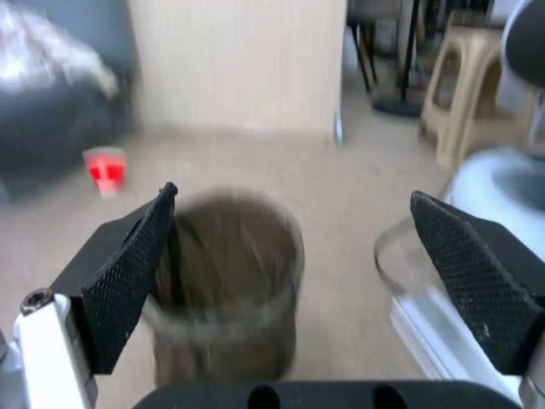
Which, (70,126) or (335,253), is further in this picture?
(70,126)

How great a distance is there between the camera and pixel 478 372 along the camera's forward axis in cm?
48.3

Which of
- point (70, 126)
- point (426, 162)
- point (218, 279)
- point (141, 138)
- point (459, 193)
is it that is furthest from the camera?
point (141, 138)

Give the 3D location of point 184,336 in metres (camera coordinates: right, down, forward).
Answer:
(-0.091, 0.101, 0.279)

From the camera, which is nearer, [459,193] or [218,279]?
[218,279]

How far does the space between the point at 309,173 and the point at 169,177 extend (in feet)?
1.965

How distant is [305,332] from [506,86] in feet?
4.613

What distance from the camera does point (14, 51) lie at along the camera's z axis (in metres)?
1.123

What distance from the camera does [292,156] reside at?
4.297ft

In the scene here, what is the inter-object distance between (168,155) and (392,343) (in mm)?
1140

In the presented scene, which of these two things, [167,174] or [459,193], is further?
[167,174]

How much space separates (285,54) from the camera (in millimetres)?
1395

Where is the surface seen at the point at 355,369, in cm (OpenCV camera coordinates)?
(15.9, 24.3, 53.8)

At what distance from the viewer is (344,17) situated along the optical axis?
132.2 cm

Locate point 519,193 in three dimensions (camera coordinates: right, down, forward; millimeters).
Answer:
(513, -16, 571)

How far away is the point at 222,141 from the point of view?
144.8 centimetres

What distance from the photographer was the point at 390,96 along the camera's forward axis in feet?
6.495

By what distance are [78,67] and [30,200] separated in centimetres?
49.1

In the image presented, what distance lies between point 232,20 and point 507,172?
4.024 feet

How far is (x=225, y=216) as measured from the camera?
51.1cm

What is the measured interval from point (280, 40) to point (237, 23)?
224mm

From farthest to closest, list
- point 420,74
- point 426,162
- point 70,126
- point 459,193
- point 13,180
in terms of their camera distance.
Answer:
point 420,74, point 426,162, point 70,126, point 13,180, point 459,193

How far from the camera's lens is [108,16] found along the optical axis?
129.9 cm
